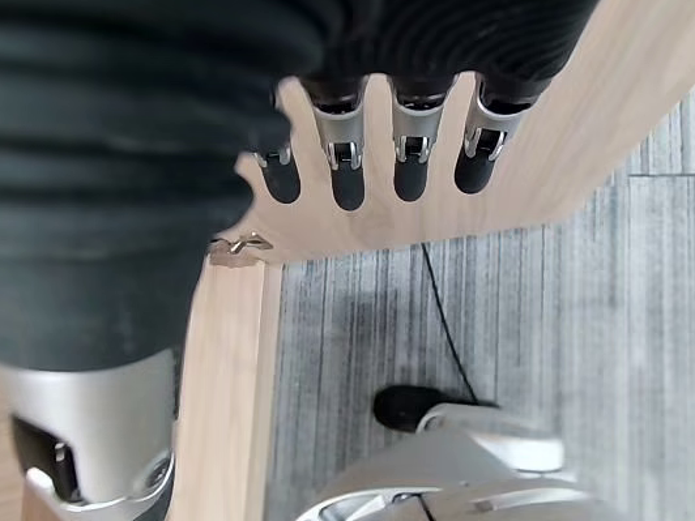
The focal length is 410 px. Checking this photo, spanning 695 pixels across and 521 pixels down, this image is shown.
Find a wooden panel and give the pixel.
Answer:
(238, 402)

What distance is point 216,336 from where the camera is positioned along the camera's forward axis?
1.886 feet

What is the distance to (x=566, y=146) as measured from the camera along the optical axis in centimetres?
34.6

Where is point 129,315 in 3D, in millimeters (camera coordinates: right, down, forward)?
(-32, 8, 59)

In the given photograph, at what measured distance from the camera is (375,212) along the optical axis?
0.468 metres

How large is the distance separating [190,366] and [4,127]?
586mm

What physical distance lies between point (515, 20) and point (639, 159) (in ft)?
2.149

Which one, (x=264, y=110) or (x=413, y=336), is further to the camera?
(x=413, y=336)

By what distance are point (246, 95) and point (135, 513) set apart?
0.085 metres

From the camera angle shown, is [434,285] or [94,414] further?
[434,285]

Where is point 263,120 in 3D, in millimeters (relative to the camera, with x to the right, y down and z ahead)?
(-13, -22, 66)

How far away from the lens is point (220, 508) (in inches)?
21.18

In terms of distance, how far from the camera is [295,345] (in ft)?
2.060

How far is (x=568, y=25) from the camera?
0.258 feet

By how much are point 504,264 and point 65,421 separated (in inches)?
23.80

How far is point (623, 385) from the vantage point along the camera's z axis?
55.7 cm

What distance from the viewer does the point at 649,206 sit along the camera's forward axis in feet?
1.925
